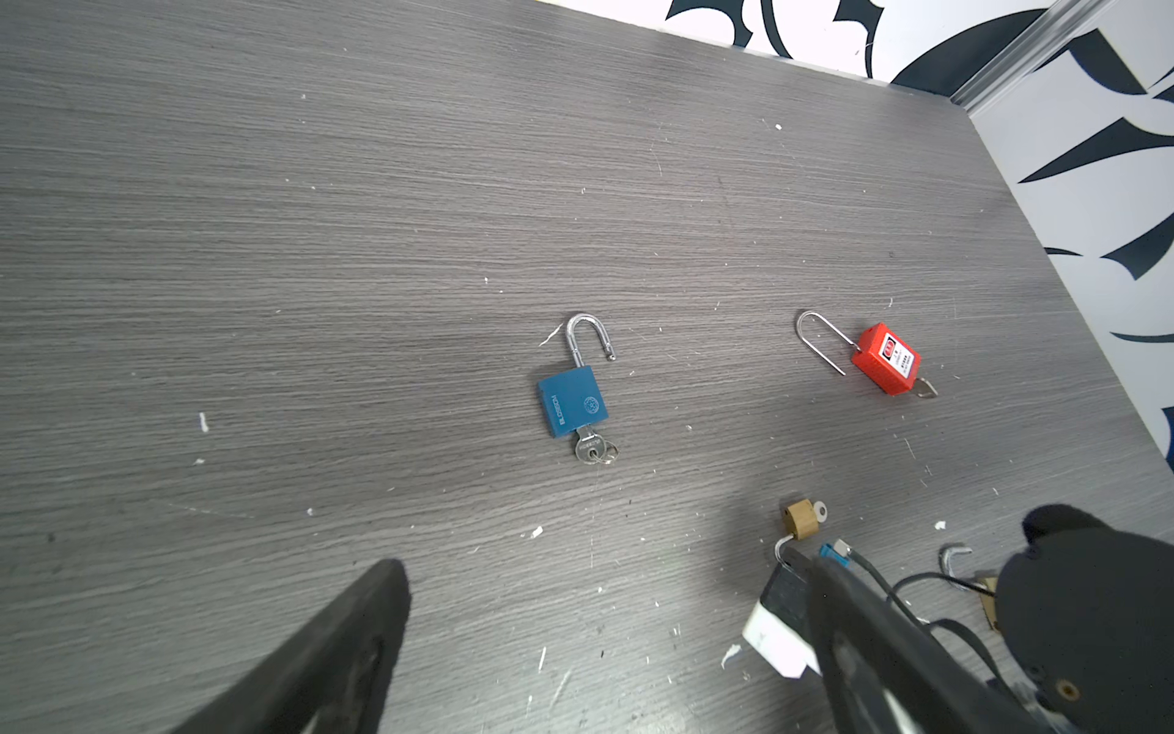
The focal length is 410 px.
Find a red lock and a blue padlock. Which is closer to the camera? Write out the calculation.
Red lock: at (886, 360), depth ≈ 34.5 cm
Blue padlock: at (572, 399), depth ≈ 25.7 cm
Depths: 25.7 < 34.5
Closer to the camera: blue padlock
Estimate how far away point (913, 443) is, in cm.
34.9
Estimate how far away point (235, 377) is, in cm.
21.8
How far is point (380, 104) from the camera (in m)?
0.31
